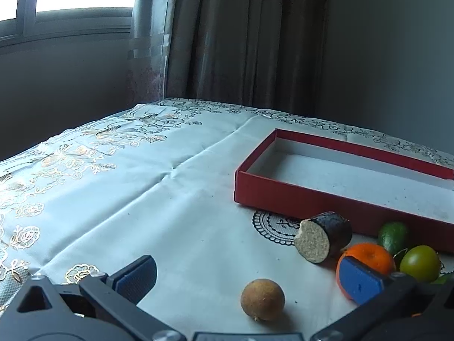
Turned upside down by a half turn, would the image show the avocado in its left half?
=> yes
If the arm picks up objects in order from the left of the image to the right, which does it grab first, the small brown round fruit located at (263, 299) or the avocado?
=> the small brown round fruit
